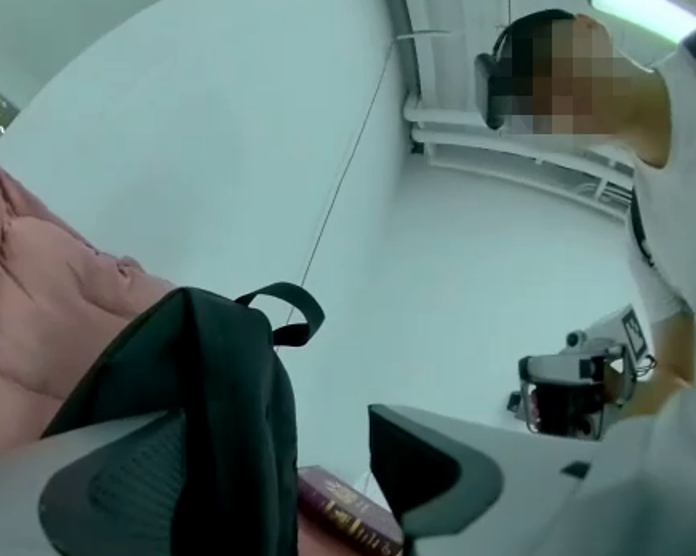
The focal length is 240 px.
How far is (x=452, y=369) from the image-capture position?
49.96 inches

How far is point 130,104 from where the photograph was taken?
23.2cm

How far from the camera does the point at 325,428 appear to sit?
1.219 meters

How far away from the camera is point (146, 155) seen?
0.942 ft

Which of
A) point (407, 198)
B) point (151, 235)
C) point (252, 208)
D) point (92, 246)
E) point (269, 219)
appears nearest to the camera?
point (92, 246)

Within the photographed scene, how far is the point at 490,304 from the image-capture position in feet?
4.515

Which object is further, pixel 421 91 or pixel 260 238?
pixel 421 91

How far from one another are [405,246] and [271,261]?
3.686ft

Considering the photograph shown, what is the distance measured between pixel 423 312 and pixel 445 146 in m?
1.429

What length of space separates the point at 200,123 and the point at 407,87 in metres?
1.847

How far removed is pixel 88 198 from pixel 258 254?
0.430 metres

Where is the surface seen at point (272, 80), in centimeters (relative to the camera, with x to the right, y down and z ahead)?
(-15.8, -50.7, 49.8)

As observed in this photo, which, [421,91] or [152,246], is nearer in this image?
[152,246]

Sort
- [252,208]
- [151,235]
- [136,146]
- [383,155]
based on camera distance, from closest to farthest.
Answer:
[136,146], [151,235], [252,208], [383,155]

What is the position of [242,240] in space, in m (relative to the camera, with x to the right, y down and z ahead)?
(-0.257, -0.097, 0.554)

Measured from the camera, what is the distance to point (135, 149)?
26.6cm

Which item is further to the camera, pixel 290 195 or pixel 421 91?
pixel 421 91

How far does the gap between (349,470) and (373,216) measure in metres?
1.440

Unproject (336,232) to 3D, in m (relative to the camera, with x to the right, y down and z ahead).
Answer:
(-0.044, -0.196, 1.038)

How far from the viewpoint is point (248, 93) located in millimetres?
447

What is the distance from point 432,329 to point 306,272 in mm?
855

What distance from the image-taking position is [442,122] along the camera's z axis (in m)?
1.495

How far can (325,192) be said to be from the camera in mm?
867
